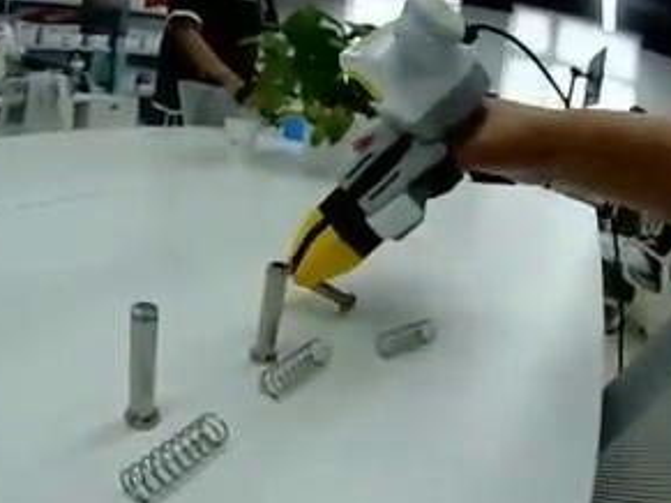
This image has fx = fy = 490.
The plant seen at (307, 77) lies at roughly 82.9 centimeters from the camera.
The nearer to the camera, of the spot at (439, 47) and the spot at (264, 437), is the spot at (264, 437).
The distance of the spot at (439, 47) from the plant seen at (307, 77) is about 60.9 centimeters.
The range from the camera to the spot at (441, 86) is 27.0 centimeters.
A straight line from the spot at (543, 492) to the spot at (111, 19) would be 434.7 centimeters long.
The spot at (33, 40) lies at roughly 370.0 centimeters from the camera.
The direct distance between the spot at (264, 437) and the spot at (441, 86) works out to 21.3 centimeters.
